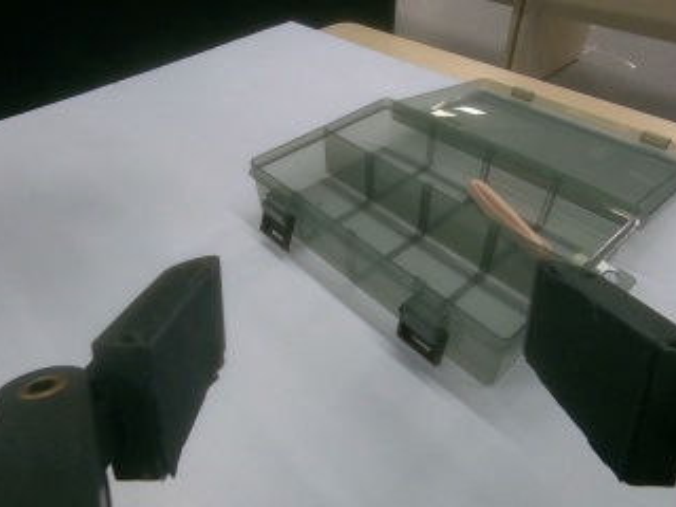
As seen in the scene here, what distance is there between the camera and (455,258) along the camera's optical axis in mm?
284

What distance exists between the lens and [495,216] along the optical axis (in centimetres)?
30.0

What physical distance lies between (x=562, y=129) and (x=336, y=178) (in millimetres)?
195

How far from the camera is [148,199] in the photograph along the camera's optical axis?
13.54 inches

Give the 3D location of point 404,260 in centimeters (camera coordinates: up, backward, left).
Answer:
(-0.5, -28.6, -4.1)

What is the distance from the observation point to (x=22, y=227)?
1.069ft

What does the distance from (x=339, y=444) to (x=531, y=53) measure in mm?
1981

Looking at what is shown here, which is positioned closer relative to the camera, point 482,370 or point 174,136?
point 482,370

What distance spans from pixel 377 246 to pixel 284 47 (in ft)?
1.178

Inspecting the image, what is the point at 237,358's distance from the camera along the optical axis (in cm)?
24.1

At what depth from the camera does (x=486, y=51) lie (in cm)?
223.0

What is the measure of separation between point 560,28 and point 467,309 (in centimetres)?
205.1

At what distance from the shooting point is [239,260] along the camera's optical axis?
0.964 ft

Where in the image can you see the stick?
(505, 220)

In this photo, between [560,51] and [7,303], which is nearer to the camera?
[7,303]

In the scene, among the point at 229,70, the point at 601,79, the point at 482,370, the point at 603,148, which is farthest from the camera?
the point at 601,79

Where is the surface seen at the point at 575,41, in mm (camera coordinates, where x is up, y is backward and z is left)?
(935, -2019, -1046)

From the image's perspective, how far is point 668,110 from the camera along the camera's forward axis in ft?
5.666
